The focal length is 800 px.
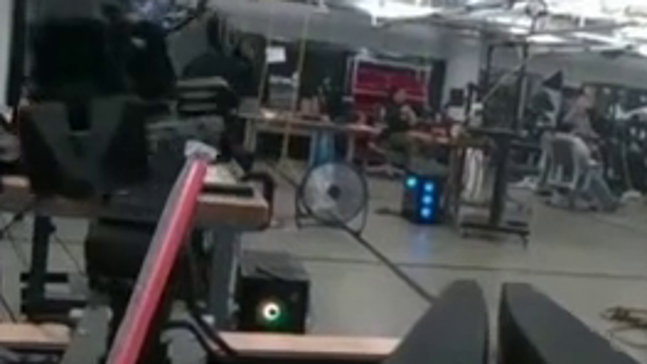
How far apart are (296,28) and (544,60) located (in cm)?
172.9

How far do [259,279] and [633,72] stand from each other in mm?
3546

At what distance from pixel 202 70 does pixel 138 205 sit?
0.584 feet

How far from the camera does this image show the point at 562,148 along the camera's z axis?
17.696 feet

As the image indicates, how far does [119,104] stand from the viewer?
51.5 cm

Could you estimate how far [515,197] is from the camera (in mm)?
5477

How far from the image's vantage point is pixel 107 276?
71.6 centimetres

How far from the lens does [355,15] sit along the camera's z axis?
5.49 metres

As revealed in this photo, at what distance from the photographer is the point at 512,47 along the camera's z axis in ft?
17.93

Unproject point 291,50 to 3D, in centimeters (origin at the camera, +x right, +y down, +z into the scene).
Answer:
(-19.8, -89.4, 548.4)

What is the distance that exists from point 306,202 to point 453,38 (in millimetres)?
1535

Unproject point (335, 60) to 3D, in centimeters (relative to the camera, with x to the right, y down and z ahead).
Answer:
(10.2, -83.2, 548.6)

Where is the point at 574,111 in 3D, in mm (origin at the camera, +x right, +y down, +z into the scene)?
(1751, -488, 5374)

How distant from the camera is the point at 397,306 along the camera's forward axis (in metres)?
3.70

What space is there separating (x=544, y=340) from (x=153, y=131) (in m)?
0.47

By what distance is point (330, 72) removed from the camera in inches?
216.05

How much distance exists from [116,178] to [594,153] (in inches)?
206.08

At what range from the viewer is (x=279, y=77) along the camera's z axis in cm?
548.0
